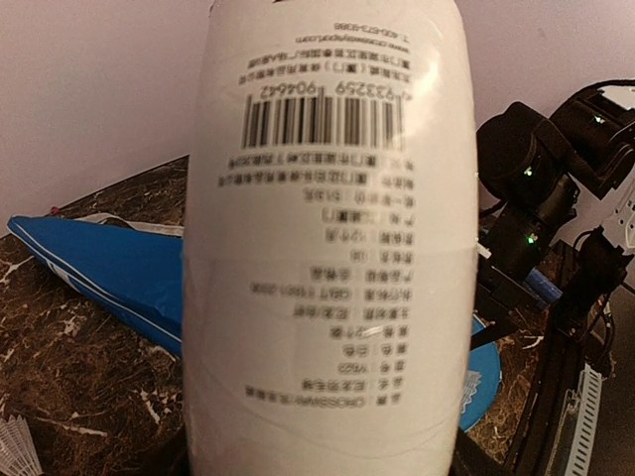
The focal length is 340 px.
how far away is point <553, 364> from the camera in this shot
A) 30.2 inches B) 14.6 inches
B
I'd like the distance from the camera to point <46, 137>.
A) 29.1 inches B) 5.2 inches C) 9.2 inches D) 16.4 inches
D
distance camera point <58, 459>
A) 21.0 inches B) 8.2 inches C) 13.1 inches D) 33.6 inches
B
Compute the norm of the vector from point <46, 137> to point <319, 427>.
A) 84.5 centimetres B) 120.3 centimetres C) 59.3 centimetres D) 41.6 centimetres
C
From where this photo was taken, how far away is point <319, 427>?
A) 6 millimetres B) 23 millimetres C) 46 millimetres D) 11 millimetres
C
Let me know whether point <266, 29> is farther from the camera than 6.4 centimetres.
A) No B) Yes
A
